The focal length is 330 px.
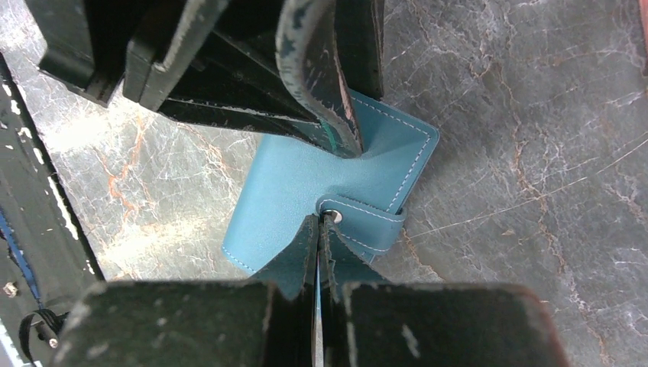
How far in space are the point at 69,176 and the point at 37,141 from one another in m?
0.032

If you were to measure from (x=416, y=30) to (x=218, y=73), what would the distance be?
3.89 inches

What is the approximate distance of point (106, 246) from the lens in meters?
0.225

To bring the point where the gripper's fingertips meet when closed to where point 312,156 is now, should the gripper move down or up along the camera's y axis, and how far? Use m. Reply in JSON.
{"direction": "up", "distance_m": 0.030}

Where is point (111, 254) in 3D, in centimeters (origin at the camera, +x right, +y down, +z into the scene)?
(-14.5, 4.8, 22.5)

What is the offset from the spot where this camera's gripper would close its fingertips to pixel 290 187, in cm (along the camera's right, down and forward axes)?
(-1.3, -1.5, 0.7)

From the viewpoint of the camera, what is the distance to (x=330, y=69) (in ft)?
0.250

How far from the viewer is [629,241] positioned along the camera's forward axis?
0.146m

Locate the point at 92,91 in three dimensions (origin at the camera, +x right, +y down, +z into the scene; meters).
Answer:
(-0.060, -0.024, 0.085)

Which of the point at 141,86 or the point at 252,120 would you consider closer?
the point at 141,86

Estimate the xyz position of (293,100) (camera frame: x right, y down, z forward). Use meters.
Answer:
(-0.009, -0.026, 0.102)

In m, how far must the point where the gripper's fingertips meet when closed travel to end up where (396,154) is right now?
0.045

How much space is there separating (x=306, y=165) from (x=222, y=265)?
0.313 feet

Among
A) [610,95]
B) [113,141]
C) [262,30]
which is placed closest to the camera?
[262,30]

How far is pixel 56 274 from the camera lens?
0.795 ft

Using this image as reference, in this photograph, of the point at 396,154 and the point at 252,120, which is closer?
the point at 252,120

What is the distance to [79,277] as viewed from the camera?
237mm

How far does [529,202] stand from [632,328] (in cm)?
7.6

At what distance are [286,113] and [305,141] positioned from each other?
2.5 centimetres

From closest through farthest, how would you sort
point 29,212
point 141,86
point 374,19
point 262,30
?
1. point 262,30
2. point 141,86
3. point 374,19
4. point 29,212

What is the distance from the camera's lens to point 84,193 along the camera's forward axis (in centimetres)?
22.0

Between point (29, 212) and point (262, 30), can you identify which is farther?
point (29, 212)

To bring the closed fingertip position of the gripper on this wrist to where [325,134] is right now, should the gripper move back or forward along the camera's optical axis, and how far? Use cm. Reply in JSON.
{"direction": "back", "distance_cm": 3.0}

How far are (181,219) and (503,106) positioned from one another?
0.613 ft

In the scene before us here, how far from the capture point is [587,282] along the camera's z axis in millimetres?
154

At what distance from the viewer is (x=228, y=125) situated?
11.9cm

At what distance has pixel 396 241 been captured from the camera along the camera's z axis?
17.3 cm
